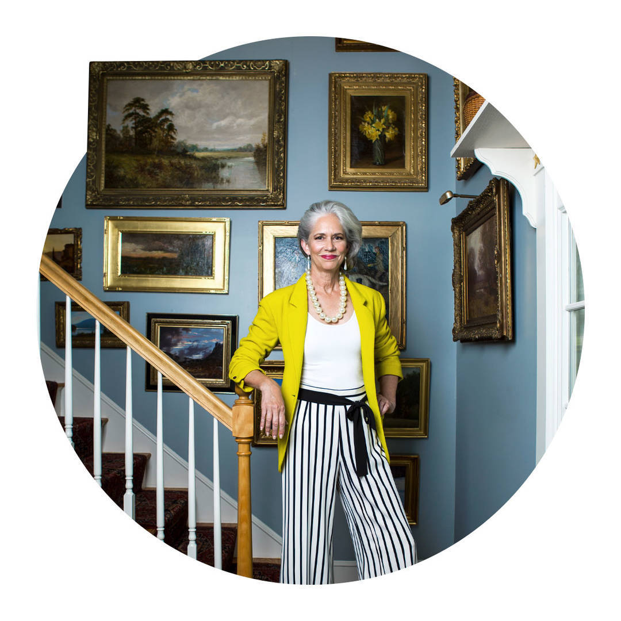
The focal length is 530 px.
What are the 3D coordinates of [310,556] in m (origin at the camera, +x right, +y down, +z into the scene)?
(0.00, 0.77, 1.66)

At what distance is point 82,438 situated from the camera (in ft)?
8.32

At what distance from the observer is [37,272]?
158cm

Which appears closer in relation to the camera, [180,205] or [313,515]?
[313,515]

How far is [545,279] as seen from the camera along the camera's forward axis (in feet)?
5.45

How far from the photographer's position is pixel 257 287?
114 inches

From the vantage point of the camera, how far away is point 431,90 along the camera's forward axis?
113 inches

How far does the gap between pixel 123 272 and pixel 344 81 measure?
158 cm

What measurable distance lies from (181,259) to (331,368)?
1.50 m

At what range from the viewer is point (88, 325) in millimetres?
2959

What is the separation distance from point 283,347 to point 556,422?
87 cm

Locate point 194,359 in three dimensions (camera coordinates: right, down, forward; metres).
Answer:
(-0.63, 0.26, 2.90)

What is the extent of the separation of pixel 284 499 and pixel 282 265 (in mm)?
1461

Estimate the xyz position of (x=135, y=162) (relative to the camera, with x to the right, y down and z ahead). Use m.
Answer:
(-0.95, -0.81, 2.90)

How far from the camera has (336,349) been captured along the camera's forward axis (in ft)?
5.58

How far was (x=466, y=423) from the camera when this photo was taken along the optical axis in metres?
2.70

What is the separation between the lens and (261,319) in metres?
1.76

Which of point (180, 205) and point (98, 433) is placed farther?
point (180, 205)

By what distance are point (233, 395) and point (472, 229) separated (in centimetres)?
151

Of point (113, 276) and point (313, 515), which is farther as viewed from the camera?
point (113, 276)

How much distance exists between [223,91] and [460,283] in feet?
5.35
